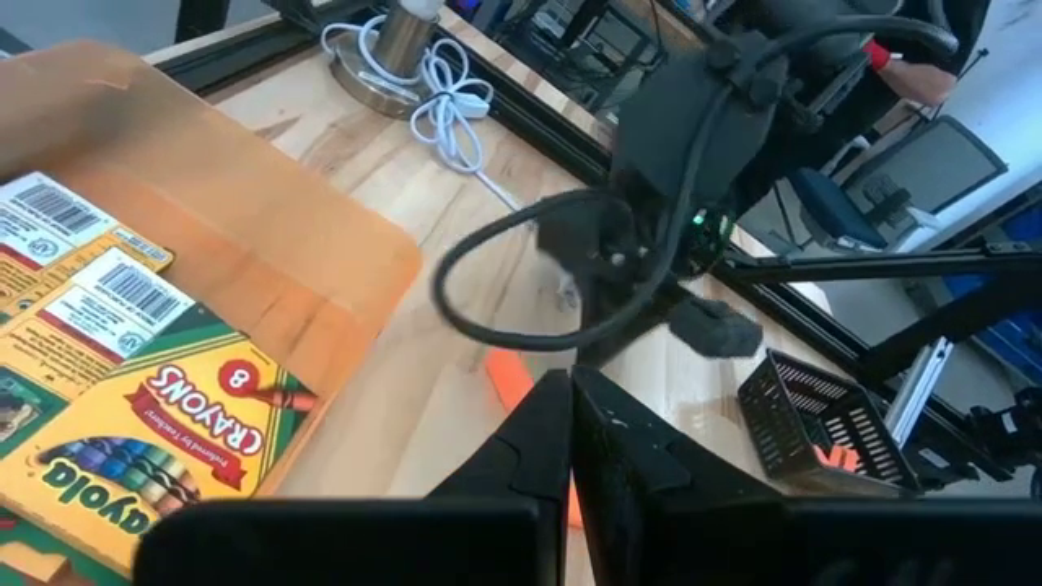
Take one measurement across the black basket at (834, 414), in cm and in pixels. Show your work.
Actual span ≈ 16.5 cm
Edge pixels: (739, 400), (910, 469)
Apparent span = sqrt((910 - 739)^2 + (469 - 400)^2) = 184 px
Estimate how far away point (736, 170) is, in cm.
24.5
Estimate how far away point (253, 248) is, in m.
0.302
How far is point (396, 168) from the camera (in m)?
0.426
